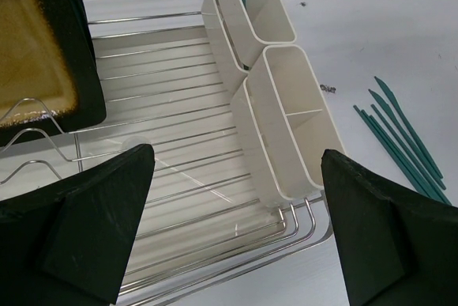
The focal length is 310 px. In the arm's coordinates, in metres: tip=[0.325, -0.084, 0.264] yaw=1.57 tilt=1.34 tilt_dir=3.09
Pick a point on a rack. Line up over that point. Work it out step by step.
Rack: pixel (207, 232)
Going straight down, the gripper lands at: (196, 219)
Offset right in the image ≈ 0.013 m
Offset up in the image ≈ -0.014 m
Image right, in the arm's axes = (cos(yaw), sin(yaw)) = (cos(1.57), sin(1.57)) = (0.001, 1.000)
Image up, in the arm's axes = (-sin(yaw), cos(yaw)) = (-1.000, 0.001)
Move = offset right × image right + offset up × image up = 0.013 × (0.001, 1.000) + (-0.014) × (-1.000, 0.001) = (0.014, 0.013) m
Goal = tip + move = (0.325, -0.084) + (0.014, 0.013) = (0.339, -0.071) m
Distance to move = √(0.014² + 0.013²) = 0.019 m
Lined up before moving (within 0.02 m)? 0.019 < 0.02, so yes
